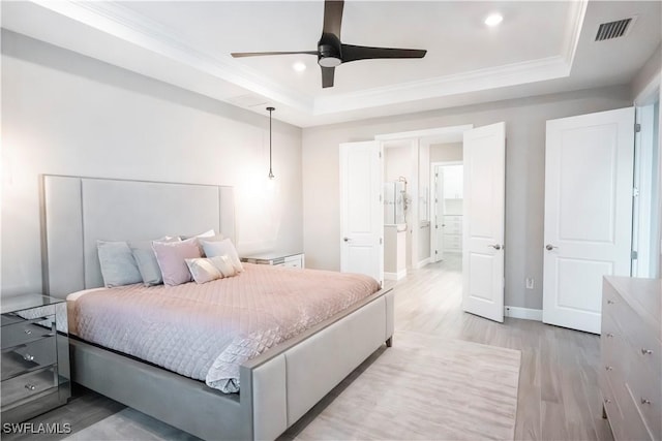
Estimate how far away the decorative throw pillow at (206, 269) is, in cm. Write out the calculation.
Edges: (185, 260), (222, 278)
Real size ≈ 34.1 cm
Apparent size = √((222 - 185)² + (278 - 260)²) = 41 px
Focal length ≈ 360 px
Depth = focal length · real size / apparent size = 360 · 34.1 / 41 = 299.4 cm
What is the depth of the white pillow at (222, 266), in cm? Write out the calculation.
Edges: (216, 256), (233, 276)
Real size ≈ 23.4 cm
Apparent size = √((233 - 216)² + (276 - 256)²) = 26 px
Depth = focal length · real size / apparent size = 360 · 23.4 / 26 = 324.0 cm
